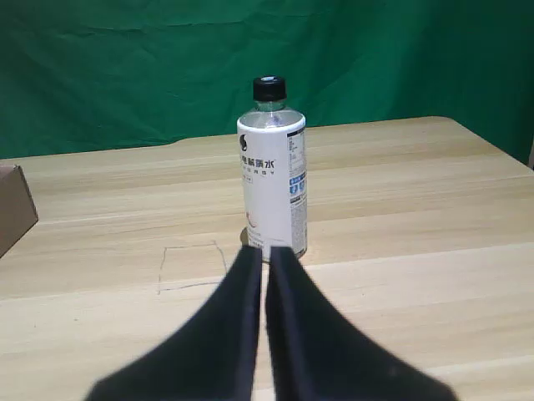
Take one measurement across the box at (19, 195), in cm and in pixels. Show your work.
Real size ≈ 8.9 cm
Opposite edges: (19, 166), (19, 240)
Size in pixels = 240 - 166 = 74 px
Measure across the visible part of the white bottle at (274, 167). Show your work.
Real size ≈ 6.2 cm
Opposite edges: (242, 169), (306, 167)
Size in pixels = √((306 - 242)² + (169 - 167)²) = 64 px
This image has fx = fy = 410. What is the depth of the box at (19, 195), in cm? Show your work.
Depth = focal length · real size / size in pixels = 410 · 8.9 / 74 = 49.3 cm
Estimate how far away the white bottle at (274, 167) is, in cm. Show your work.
Depth = focal length · real size / size in pixels = 410 · 6.2 / 64 = 39.7 cm
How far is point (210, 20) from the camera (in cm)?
77.7
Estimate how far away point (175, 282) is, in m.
0.418
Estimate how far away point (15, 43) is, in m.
0.744
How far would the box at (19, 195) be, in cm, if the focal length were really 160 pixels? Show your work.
Depth = focal length · real size / size in pixels = 160 · 8.9 / 74 = 19.2 cm
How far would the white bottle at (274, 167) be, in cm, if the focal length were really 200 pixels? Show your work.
Depth = focal length · real size / size in pixels = 200 · 6.2 / 64 = 19.4 cm
